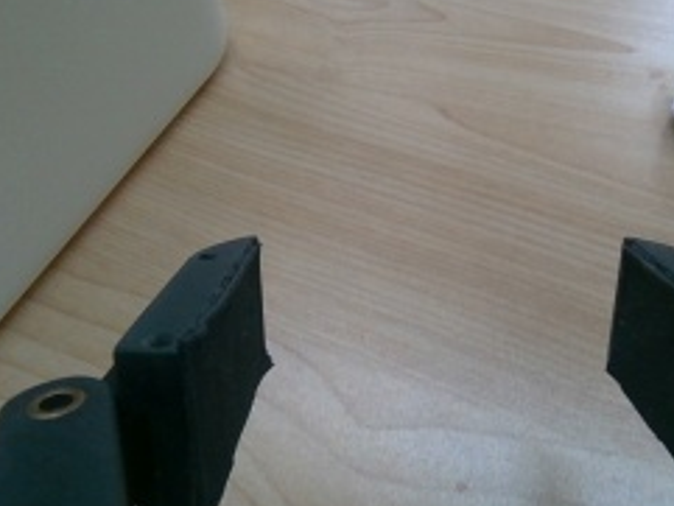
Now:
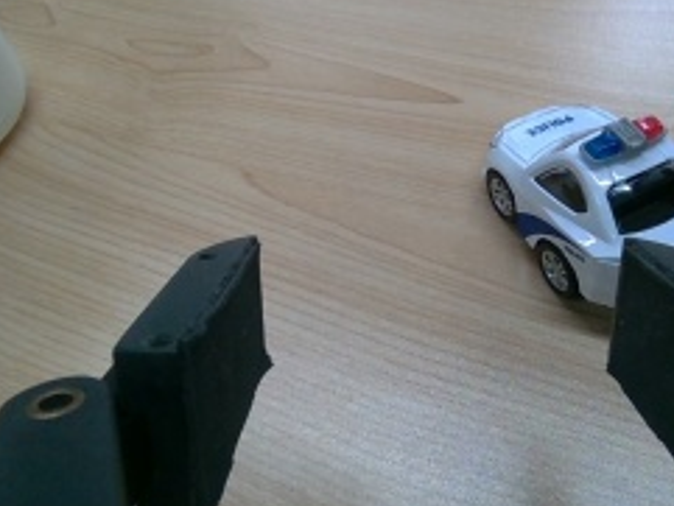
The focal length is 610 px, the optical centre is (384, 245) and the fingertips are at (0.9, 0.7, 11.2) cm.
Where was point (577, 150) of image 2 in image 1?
out of view
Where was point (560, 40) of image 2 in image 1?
out of view
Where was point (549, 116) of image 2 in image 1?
out of view
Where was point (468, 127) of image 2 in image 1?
[646, 72]
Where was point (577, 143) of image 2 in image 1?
out of view
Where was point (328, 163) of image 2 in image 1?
[518, 101]
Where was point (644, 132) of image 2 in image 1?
out of view
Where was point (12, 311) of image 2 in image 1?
[241, 220]
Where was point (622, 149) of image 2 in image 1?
out of view
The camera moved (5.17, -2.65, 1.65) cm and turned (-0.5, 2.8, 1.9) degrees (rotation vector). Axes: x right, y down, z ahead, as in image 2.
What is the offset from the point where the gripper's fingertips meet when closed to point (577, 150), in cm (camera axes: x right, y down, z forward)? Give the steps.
Same point in image 1: out of view, so can't triangulate
Depth ≈ 14.3 cm
Right of the camera = (x - centre x) × depth / focal length = (577 - 384) × 14.3 / 610 = 4.5 cm
Down from the camera = (y - centre y) × depth / focal length = (150 - 245) × 14.3 / 610 = -2.2 cm
From the fingertips = (right, down, depth) - fingertips = (4.5, -2.2, 14.3) - (0.9, 0.7, 11.2) = (3.6, -2.9, 3.1) cm
Is that point where the fingertips would close? no
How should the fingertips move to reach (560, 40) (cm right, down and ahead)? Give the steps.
Same point in image 1: out of view, so can't triangulate
Depth ≈ 21.8 cm
Right of the camera = (x - centre x) × depth / focal length = (560 - 384) × 21.8 / 610 = 6.3 cm
Down from the camera = (y - centre y) × depth / focal length = (40 - 245) × 21.8 / 610 = -7.3 cm
From the fingertips = (right, down, depth) - fingertips = (6.3, -7.3, 21.8) - (0.9, 0.7, 11.2) = (5.4, -8.0, 10.6) cm
Is that point where the fingertips would close? no
